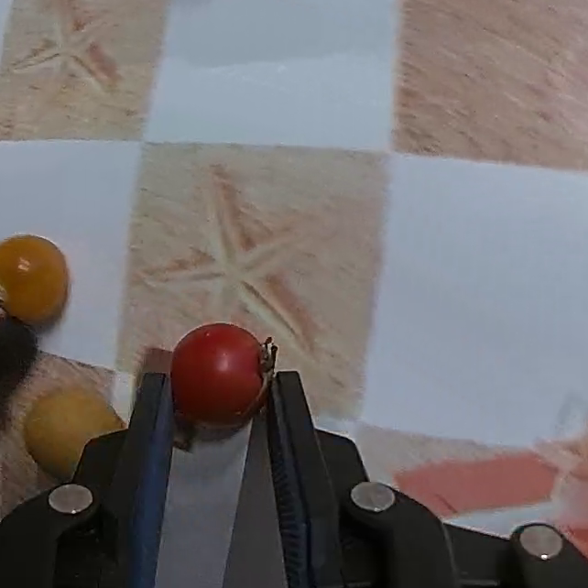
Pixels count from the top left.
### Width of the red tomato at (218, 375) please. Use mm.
That'd be about 20 mm.

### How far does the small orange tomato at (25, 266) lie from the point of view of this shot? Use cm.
Estimated at 14.4 cm.

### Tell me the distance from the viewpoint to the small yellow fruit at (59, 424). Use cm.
13.2 cm.

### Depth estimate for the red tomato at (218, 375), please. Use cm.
Depth: 11.5 cm.

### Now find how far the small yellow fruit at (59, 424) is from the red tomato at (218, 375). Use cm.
Close to 4.6 cm.

